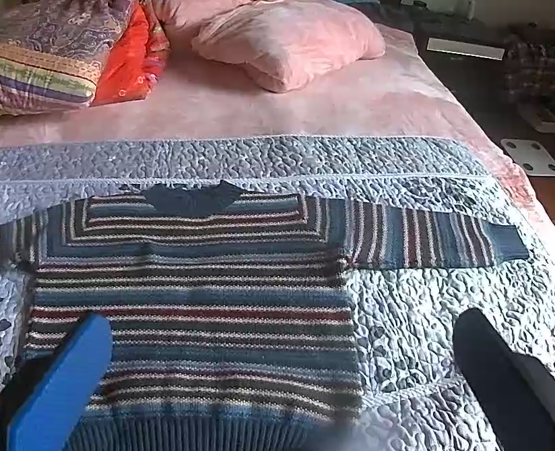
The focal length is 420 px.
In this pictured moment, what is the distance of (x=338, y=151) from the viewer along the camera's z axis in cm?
88.2

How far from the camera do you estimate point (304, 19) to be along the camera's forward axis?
43.11 inches

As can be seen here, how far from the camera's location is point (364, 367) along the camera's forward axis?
20.43 inches

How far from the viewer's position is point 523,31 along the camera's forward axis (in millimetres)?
1719

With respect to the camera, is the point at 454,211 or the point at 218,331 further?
the point at 454,211

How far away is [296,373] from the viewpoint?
0.511 metres

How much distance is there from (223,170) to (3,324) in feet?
1.661

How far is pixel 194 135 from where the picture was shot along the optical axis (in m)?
0.919

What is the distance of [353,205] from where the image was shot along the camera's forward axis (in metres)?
0.749

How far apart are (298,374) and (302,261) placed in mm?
198

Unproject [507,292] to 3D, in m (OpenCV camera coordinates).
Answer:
(0.379, 0.115, 0.604)

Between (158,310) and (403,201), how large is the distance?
0.486 m

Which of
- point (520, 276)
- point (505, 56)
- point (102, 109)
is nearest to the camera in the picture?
point (520, 276)

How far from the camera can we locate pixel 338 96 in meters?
1.084

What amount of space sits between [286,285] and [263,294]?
0.040 meters

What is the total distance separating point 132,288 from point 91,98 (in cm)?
62.3

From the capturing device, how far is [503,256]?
2.180ft

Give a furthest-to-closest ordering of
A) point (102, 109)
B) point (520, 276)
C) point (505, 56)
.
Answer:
point (505, 56), point (102, 109), point (520, 276)

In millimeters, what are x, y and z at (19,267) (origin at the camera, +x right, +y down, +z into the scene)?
(-444, 78, 611)

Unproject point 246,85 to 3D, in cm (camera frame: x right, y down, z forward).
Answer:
(-8.7, -39.3, 111.7)

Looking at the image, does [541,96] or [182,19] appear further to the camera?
[541,96]

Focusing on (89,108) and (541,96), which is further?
(541,96)

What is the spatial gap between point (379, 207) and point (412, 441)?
1.421ft
